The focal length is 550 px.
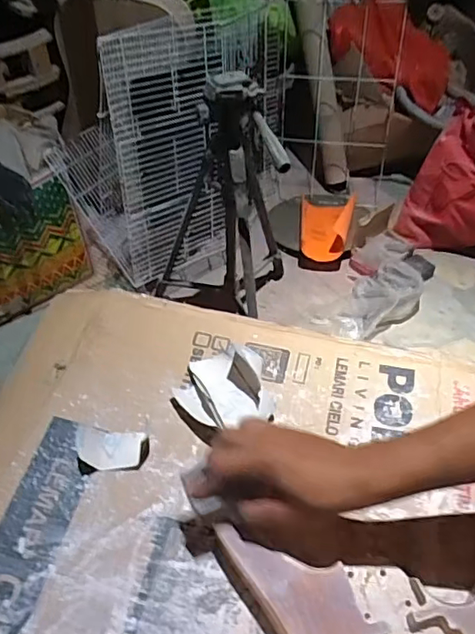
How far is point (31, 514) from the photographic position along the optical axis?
49.4 centimetres

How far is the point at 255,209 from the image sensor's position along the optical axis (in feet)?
4.059

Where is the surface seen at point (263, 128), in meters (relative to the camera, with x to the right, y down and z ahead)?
(0.042, -0.298, 0.935)

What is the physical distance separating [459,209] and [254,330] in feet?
2.862

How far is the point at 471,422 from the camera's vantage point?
0.402 m

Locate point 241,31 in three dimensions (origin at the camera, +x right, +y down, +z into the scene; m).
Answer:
(0.008, -0.599, 1.269)

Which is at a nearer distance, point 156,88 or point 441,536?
point 441,536

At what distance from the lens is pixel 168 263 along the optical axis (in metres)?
1.258

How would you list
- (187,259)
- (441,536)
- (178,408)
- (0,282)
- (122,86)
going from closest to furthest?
(441,536), (178,408), (122,86), (0,282), (187,259)

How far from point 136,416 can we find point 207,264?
835 mm

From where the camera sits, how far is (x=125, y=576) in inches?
18.40

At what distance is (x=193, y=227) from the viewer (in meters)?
1.255

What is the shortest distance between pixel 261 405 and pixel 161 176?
688 millimetres

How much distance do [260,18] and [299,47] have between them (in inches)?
5.73

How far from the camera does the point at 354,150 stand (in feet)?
4.842

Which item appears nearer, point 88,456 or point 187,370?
point 88,456

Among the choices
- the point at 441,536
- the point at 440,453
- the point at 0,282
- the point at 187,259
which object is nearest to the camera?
the point at 440,453

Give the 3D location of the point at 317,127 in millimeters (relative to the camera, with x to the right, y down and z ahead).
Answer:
(207, -480, 1498)

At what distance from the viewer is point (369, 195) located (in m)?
1.665

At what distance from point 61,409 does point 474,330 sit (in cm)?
99.6

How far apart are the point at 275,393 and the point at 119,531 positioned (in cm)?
22.1

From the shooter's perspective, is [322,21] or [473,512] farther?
[322,21]

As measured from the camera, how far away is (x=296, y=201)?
5.220 feet
